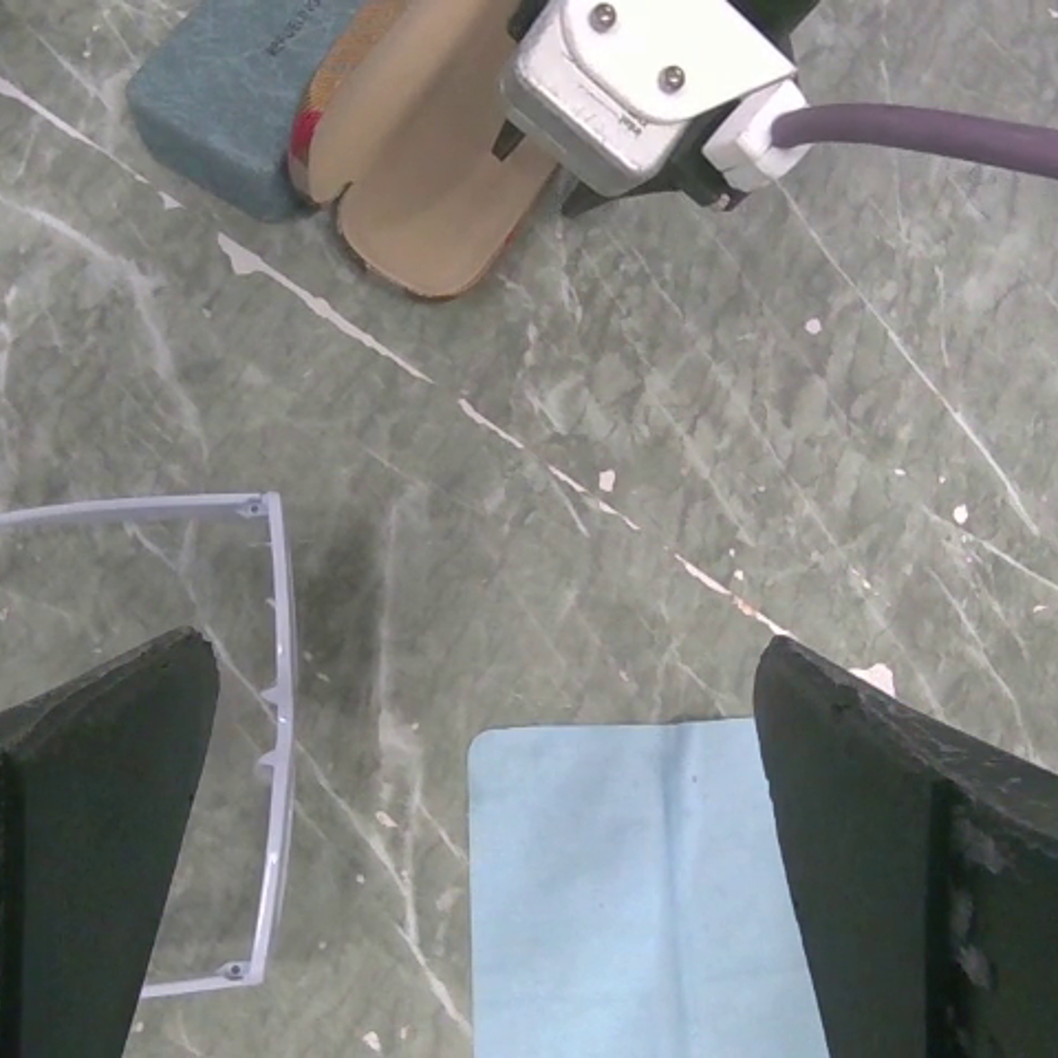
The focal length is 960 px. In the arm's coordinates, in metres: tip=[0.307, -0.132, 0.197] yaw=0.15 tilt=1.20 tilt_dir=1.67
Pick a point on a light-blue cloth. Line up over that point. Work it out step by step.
Light-blue cloth: at (635, 937)
Spot straight below the gripper: (434, 749)
Offset right in the picture ≈ 0.069 m
Offset up in the picture ≈ -0.060 m
Picture right, in the arm's axes = (cos(yaw), sin(yaw)) = (cos(0.15), sin(0.15)) = (0.989, 0.149)
Picture up, in the arm's axes = (-sin(yaw), cos(yaw)) = (-0.149, 0.989)
Move = offset right × picture right + offset up × picture up = 0.069 × (0.989, 0.149) + (-0.060) × (-0.149, 0.989) = (0.077, -0.049) m
New position = tip + move = (0.307, -0.132) + (0.077, -0.049) = (0.384, -0.181) m
Distance to move = √(0.077² + (-0.049)²) = 0.091 m
Lined up already (within 0.02 m)? 0.091 ≥ 0.02, so no
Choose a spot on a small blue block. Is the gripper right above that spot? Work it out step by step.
Small blue block: at (214, 93)
Spot straight below the gripper: (434, 749)
Offset right in the picture ≈ -0.090 m
Offset up in the picture ≈ 0.227 m
Picture right, in the arm's axes = (cos(yaw), sin(yaw)) = (cos(0.15), sin(0.15)) = (0.989, 0.149)
Picture up, in the arm's axes = (-sin(yaw), cos(yaw)) = (-0.149, 0.989)
Move = offset right × picture right + offset up × picture up = -0.090 × (0.989, 0.149) + 0.227 × (-0.149, 0.989) = (-0.123, 0.211) m
New position = tip + move = (0.307, -0.132) + (-0.123, 0.211) = (0.184, 0.079) m
Distance to move = √((-0.123)² + 0.211²) = 0.244 m
Lined up (within 0.02 m)? 0.244 ≥ 0.02, so no
